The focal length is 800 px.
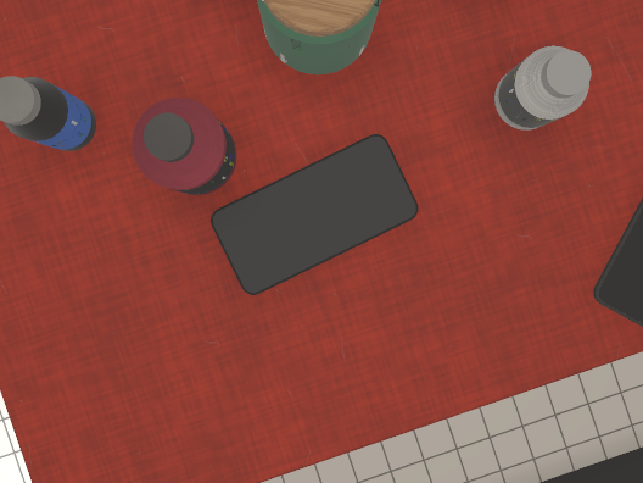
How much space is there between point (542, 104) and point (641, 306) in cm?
19.4

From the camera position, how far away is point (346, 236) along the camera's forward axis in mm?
629

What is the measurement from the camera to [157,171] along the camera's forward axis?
0.53 meters

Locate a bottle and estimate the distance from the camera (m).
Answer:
[543,88], 0.546 m

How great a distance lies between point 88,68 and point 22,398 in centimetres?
26.8

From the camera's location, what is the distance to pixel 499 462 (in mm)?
1307

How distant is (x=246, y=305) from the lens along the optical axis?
63.7 cm

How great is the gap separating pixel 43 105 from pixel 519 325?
0.40m

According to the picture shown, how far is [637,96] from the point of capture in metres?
0.64

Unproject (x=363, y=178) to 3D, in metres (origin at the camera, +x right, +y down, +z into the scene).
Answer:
(0.033, -0.050, 0.629)

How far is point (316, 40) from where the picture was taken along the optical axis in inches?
20.58

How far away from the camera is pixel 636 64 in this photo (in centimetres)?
63.8

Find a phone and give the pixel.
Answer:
[314,214]

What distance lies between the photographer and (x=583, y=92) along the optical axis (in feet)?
1.82

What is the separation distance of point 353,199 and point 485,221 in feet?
0.35

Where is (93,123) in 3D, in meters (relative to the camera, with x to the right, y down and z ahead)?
(-0.179, -0.092, 0.624)
